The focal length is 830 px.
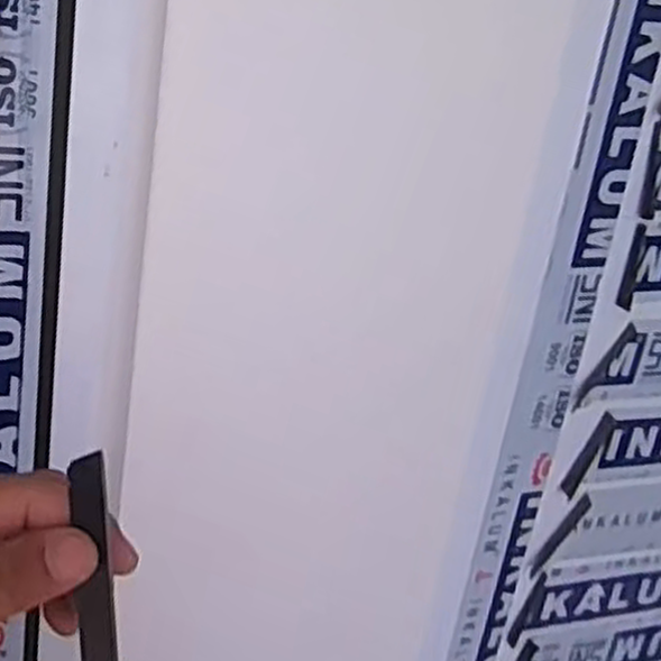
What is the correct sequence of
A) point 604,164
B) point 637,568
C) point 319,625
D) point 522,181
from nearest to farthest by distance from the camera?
point 522,181
point 604,164
point 319,625
point 637,568

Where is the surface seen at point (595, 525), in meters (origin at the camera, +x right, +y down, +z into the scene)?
(0.208, 0.151, 0.755)

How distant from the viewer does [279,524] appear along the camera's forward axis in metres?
0.647

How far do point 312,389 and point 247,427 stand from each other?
0.062 m

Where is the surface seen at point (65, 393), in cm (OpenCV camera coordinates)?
(-14.7, 3.5, 45.2)

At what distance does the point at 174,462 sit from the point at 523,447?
26.2 cm

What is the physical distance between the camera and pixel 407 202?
1.791 ft

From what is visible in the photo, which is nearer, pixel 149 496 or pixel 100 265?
pixel 100 265

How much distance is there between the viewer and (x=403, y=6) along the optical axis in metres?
0.502

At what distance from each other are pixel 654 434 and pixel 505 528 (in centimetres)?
14.7

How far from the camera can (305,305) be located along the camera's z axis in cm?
59.9

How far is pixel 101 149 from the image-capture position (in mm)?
396

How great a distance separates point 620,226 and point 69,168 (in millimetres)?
391

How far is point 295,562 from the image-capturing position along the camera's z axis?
64.8cm

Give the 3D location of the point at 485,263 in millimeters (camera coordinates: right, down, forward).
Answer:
(91, -43, 524)

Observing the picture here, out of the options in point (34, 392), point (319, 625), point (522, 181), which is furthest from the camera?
point (319, 625)

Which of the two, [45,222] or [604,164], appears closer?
[45,222]

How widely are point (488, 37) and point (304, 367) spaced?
0.855ft

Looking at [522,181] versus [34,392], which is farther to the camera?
[522,181]

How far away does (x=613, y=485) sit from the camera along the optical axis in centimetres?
74.3

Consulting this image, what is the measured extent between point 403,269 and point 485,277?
0.057m

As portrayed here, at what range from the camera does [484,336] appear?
1.757ft

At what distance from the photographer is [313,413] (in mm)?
616
